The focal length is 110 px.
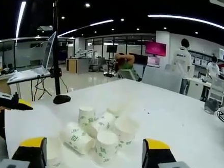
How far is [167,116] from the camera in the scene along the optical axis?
1.656ft

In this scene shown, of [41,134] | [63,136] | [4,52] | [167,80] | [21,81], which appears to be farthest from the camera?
[4,52]

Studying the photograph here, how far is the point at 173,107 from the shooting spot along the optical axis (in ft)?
2.032

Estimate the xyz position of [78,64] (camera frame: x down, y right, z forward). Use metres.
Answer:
(-0.923, -1.540, 4.754)

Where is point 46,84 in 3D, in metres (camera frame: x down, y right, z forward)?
(0.013, -2.123, 3.058)

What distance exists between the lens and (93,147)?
280 millimetres

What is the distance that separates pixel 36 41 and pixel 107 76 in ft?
14.653

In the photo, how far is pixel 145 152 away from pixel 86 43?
6.255 meters

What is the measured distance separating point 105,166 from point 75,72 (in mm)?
5007

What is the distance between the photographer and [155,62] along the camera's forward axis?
2.971 m

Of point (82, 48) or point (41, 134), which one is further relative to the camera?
point (82, 48)

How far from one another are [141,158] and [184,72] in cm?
227.6

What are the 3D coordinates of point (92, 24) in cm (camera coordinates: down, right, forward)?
(-281.1, -80.7, 445.3)

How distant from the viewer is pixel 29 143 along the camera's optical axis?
66mm

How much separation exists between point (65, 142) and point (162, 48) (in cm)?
315.3

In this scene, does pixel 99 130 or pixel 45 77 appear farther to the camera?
pixel 45 77

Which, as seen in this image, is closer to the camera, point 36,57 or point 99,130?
point 99,130

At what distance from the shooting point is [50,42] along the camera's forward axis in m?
0.563

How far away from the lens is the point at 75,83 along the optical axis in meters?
3.407

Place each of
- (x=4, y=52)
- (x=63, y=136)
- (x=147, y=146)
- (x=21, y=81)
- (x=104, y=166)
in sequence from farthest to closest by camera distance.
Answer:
(x=4, y=52) → (x=21, y=81) → (x=63, y=136) → (x=104, y=166) → (x=147, y=146)

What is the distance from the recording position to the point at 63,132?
263 mm

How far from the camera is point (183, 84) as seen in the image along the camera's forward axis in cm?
208.9

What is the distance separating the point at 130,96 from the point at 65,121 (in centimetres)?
47.7
